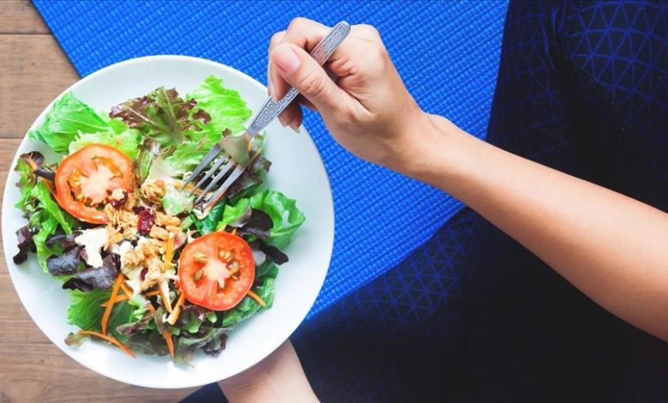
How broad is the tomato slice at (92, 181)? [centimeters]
6.4 centimeters
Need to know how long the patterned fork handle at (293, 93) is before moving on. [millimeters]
106 millimeters
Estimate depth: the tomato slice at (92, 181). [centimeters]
83.6 centimeters
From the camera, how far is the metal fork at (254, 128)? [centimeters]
81.0 centimeters
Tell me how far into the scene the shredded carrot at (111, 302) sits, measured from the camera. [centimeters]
84.1 centimeters
